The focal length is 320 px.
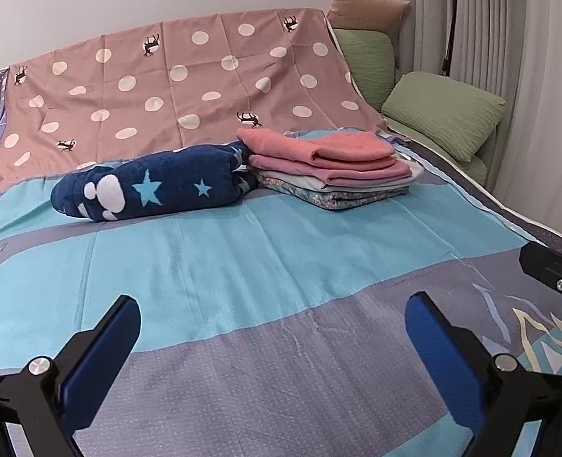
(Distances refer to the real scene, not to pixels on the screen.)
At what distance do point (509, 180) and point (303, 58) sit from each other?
977 millimetres

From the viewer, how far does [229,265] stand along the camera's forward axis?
37.8cm

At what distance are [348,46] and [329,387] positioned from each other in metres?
1.39

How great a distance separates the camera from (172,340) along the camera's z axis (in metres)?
0.28

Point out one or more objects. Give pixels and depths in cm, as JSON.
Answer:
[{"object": "bed", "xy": [226, 262], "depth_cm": 38.2}]

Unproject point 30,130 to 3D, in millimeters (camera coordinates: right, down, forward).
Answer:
(-893, -332, 845)

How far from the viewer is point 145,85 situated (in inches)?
39.72

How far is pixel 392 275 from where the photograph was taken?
35.8 centimetres

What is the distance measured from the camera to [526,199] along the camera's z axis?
98.2cm

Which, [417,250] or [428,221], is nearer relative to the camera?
[417,250]

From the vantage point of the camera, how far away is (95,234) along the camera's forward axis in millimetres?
436

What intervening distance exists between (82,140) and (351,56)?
1129 mm

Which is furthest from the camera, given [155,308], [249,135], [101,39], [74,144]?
[101,39]

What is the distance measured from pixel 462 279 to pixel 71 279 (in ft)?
1.61

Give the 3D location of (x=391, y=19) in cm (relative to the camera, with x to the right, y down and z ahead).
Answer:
(54.7, -100.0, 124.6)

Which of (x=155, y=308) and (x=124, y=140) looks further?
(x=124, y=140)

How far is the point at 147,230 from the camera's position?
0.44 metres

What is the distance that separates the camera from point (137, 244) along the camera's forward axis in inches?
16.15
